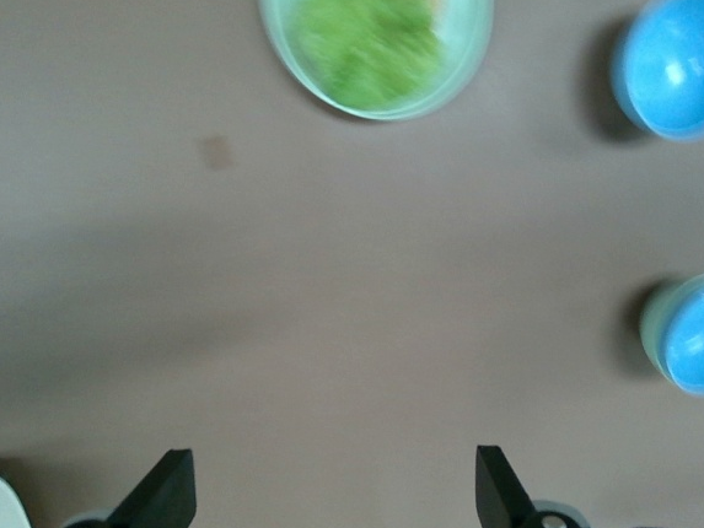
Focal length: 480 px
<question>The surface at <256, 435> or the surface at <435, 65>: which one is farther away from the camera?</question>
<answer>The surface at <256, 435></answer>
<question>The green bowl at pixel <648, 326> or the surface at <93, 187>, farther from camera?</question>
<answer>The green bowl at pixel <648, 326></answer>
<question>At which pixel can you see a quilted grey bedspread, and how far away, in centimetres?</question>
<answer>I'd need a view that shows the quilted grey bedspread, and this one doesn't.</answer>
